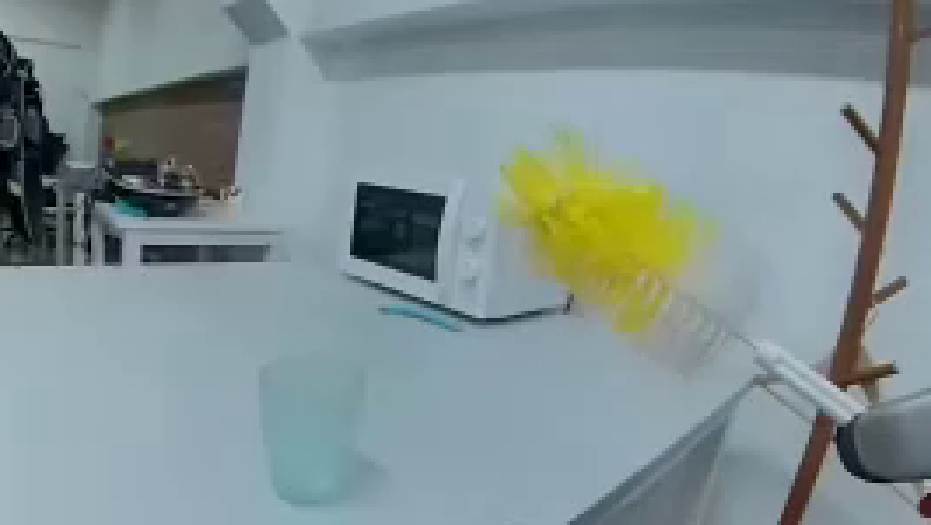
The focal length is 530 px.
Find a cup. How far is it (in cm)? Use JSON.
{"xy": [316, 428], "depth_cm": 34.8}
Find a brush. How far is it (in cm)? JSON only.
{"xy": [603, 232], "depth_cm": 20.4}
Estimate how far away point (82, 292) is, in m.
0.730
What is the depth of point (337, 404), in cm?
35.3
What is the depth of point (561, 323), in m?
1.053
